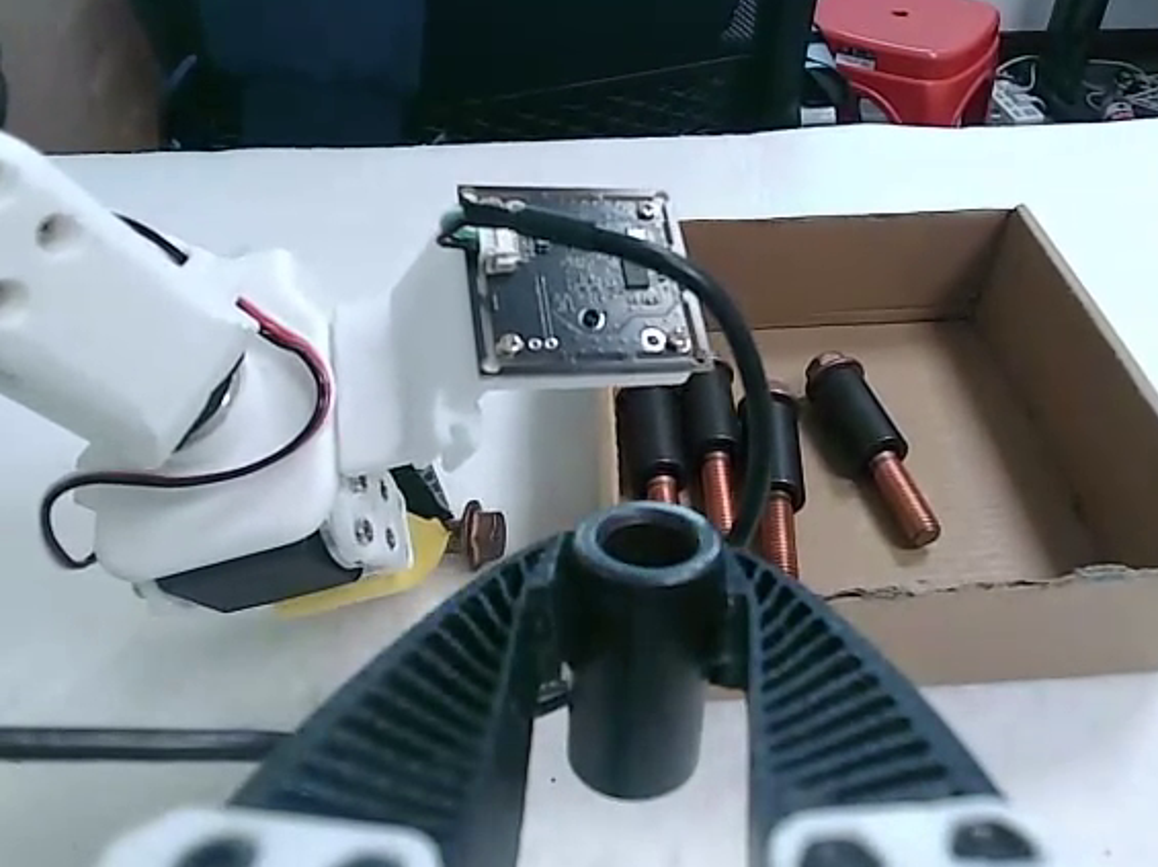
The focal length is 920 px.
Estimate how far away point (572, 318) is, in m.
0.162
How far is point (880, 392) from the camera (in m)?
0.319
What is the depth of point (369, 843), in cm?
7.4
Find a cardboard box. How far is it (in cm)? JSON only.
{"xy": [1066, 611], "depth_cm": 22.0}
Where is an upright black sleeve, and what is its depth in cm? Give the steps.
Position in the image: (646, 673)
Edge pixels: (565, 645), (716, 656)
Size in the image = sqrt((716 - 565)**2 + (656 - 645)**2) = 151 px
Actual size ~ 2.0 cm
Depth = focal length * actual size / size in the image = 920 * 2.0 / 151 = 12.2 cm
